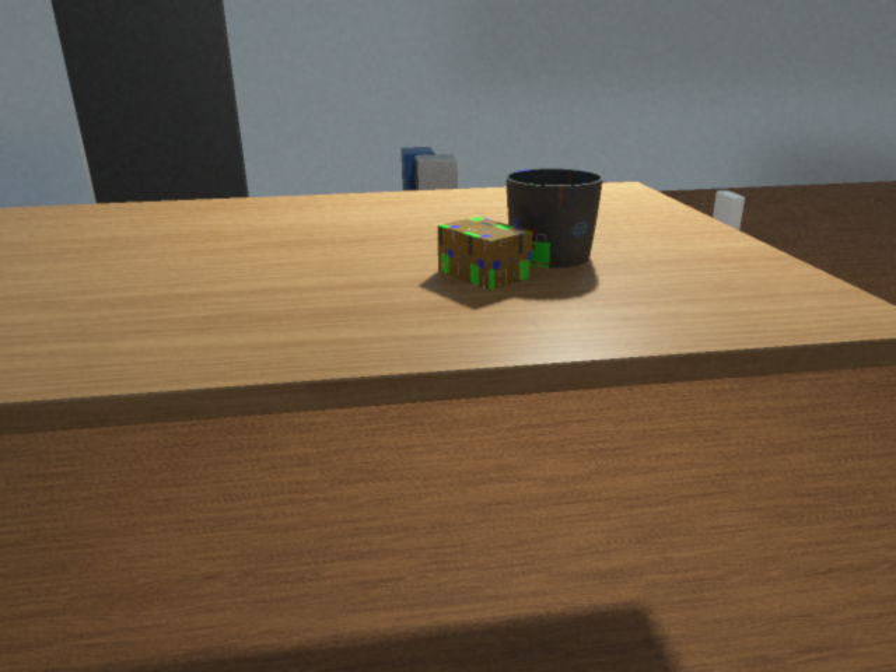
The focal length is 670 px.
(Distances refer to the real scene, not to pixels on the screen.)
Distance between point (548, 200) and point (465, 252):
121 millimeters
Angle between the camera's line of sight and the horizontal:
24°
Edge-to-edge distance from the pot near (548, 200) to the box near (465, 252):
27 millimeters
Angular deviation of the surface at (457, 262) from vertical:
0°
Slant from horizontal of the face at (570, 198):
87°
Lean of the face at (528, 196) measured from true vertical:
3°
